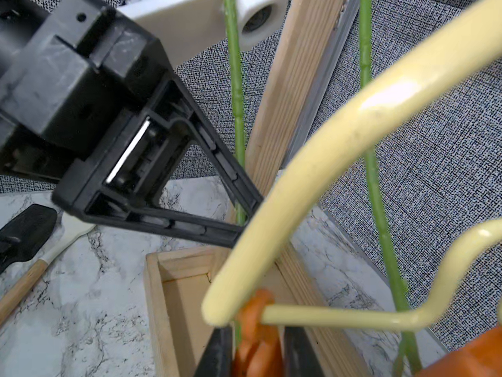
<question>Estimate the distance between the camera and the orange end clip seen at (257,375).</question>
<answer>8.1 cm</answer>
